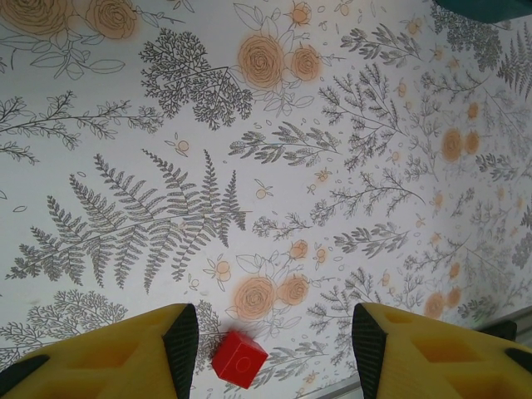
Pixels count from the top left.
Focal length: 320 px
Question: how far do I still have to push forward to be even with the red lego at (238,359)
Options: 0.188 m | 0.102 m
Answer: 0.102 m

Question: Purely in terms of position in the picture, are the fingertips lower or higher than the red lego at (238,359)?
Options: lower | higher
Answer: higher

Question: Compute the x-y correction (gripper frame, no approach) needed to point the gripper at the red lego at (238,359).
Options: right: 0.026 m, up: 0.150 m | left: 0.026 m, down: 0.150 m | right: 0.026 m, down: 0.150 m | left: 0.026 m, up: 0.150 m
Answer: left: 0.026 m, down: 0.150 m

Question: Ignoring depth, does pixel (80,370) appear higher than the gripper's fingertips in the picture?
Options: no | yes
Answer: no

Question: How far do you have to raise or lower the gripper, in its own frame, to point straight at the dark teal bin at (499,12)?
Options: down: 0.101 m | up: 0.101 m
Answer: up: 0.101 m

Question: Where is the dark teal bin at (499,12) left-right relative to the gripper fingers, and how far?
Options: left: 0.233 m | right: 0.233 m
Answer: right: 0.233 m

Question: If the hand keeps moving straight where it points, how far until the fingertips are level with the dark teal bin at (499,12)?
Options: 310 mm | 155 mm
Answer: 310 mm

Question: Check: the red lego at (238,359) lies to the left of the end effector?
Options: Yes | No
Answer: Yes

